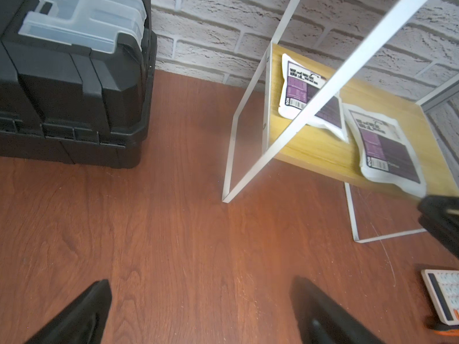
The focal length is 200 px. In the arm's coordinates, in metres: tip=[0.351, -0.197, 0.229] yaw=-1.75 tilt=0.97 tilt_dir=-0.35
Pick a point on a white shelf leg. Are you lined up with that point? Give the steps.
White shelf leg: pixel (358, 56)
Spot straight below the gripper: (165, 284)
Error right in the image: about 0.087 m
Error up in the image: about 0.118 m
Image right, in the arm's axes = (cos(yaw), sin(yaw)) = (cos(-1.75), sin(-1.75)) = (-0.178, -0.984)
Image up, in the arm's axes = (-sin(yaw), cos(yaw)) = (0.984, -0.178)
Move = error right * image right + error up * image up = 0.087 * (-0.178, -0.984) + 0.118 * (0.984, -0.178) = (0.101, -0.107) m
New position = tip + move = (0.351, -0.197) + (0.101, -0.107) = (0.452, -0.304) m
Distance to move = sqrt(0.101^2 + (-0.107)^2) = 0.147 m
Lined up (within 0.02 m)? 0.147 >= 0.02, so no
